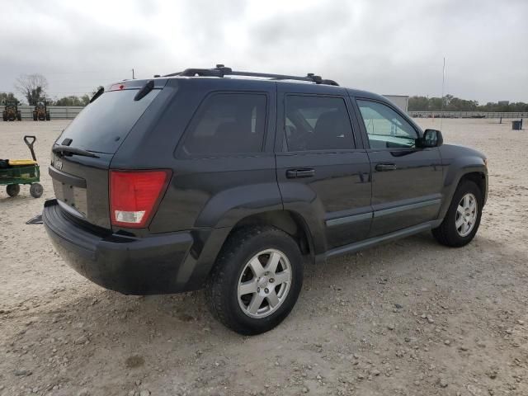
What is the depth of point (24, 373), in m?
2.551
